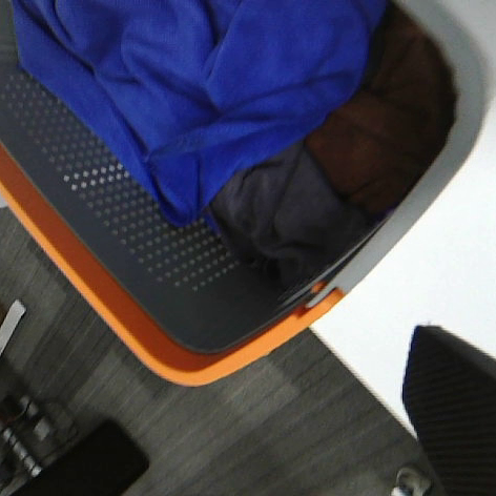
The planar move that aligns the end effector with the towel at <180, 84> is 1.0 cm left and 3.4 cm up.
Measured along the approach axis, the fingertips are short of the towel at <180, 84> by 32.4 cm.
